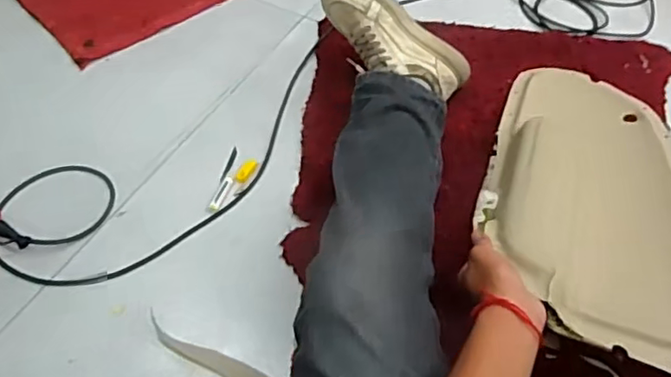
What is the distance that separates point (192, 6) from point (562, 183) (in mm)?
776

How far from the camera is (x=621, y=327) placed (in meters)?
0.615

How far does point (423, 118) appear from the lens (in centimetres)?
83.4

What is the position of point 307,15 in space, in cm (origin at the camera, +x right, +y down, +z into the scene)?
(-5.4, -34.2, 113.1)

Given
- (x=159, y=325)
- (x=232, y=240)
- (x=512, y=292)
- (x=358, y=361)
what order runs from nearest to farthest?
(x=358, y=361)
(x=512, y=292)
(x=159, y=325)
(x=232, y=240)

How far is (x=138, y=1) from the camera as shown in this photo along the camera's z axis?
112.8cm

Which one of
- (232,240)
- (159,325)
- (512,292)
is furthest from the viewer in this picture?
(232,240)

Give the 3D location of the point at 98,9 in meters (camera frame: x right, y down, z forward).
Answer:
(-0.445, -0.339, 1.097)

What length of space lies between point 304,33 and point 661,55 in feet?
2.253

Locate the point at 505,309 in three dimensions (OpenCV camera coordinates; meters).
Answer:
(0.159, 0.112, 0.562)

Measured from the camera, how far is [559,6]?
1170 mm

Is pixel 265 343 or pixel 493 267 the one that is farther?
pixel 265 343

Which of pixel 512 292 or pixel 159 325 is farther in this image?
pixel 159 325

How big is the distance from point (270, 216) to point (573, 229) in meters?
0.406

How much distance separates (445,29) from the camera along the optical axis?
43.02 inches

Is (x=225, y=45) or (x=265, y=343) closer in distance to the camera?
(x=265, y=343)

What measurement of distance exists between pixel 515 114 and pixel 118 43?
0.714m

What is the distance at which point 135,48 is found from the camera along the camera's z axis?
3.509 feet

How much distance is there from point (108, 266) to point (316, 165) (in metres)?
0.318

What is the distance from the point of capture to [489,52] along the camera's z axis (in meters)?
1.071

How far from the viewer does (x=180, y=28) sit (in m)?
1.106

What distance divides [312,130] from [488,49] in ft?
1.258

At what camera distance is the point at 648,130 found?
85.7 cm
